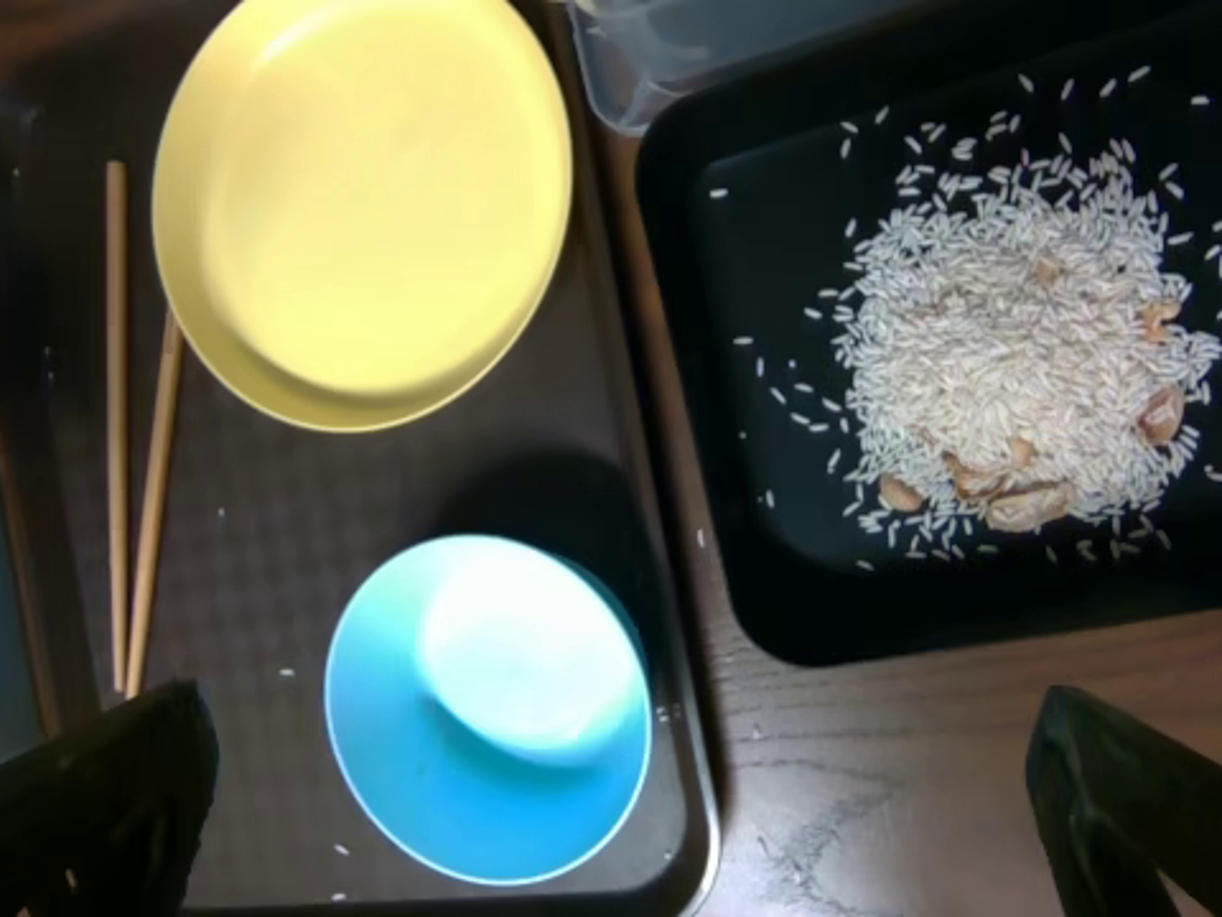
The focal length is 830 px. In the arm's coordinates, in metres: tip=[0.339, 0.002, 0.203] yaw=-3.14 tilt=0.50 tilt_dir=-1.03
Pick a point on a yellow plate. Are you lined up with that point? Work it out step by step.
Yellow plate: pixel (367, 161)
Spot straight below the gripper: (772, 549)
Offset right in the picture ≈ -0.163 m
Offset up in the picture ≈ 0.152 m
Picture right, in the arm's axes = (cos(yaw), sin(yaw)) = (cos(-3.14), sin(-3.14)) = (-1.000, -0.002)
Picture up, in the arm's axes = (-sin(yaw), cos(yaw)) = (0.002, -1.000)
Move = offset right * picture right + offset up * picture up = -0.163 * (-1.000, -0.002) + 0.152 * (0.002, -1.000) = (0.163, -0.152) m
Target = tip + move = (0.339, 0.002) + (0.163, -0.152) = (0.502, -0.150) m
Distance to move = sqrt(0.163^2 + (-0.152)^2) = 0.223 m
Lined up (within 0.02 m)? 0.223 >= 0.02, so no
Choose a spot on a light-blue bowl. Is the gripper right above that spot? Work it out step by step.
Light-blue bowl: pixel (502, 811)
Spot straight below the gripper: (772, 549)
Offset right in the picture ≈ -0.098 m
Offset up in the picture ≈ -0.100 m
Picture right, in the arm's axes = (cos(yaw), sin(yaw)) = (cos(-3.14), sin(-3.14)) = (-1.000, -0.002)
Picture up, in the arm's axes = (-sin(yaw), cos(yaw)) = (0.002, -1.000)
Move = offset right * picture right + offset up * picture up = -0.098 * (-1.000, -0.002) + (-0.100) * (0.002, -1.000) = (0.098, 0.100) m
Target = tip + move = (0.339, 0.002) + (0.098, 0.100) = (0.437, 0.102) m
Distance to move = sqrt(0.098^2 + 0.100^2) = 0.140 m
Lined up (within 0.02 m)? 0.140 >= 0.02, so no
